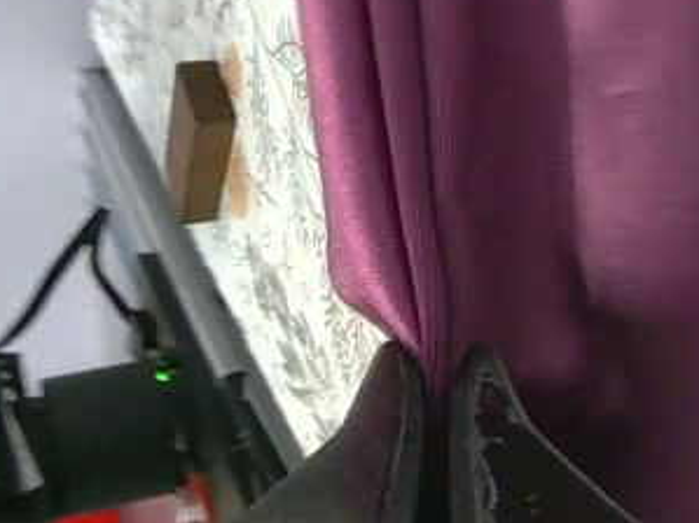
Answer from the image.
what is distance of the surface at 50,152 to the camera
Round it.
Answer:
I'd estimate 28 inches.
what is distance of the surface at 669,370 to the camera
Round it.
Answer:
I'd estimate 5 inches.
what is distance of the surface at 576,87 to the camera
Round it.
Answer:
I'd estimate 5 inches.
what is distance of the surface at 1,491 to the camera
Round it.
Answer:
I'd estimate 16 inches.
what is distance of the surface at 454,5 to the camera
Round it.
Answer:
I'd estimate 6 inches.
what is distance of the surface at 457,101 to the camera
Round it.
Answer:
I'd estimate 5 inches.
